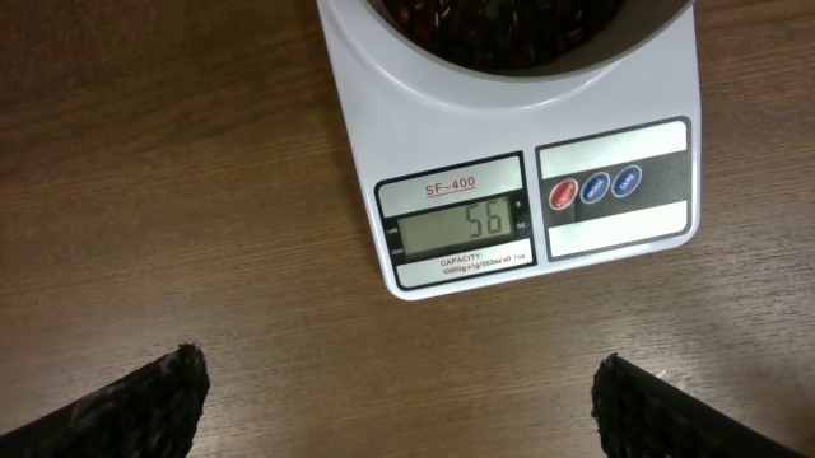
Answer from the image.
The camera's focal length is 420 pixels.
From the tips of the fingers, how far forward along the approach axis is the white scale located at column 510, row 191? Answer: Estimated 0.107 m.
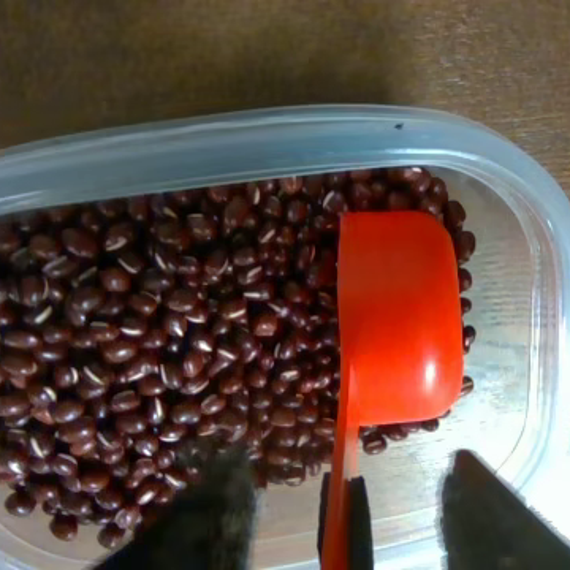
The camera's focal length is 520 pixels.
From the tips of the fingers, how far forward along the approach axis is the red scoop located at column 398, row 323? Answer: Estimated 0.031 m.
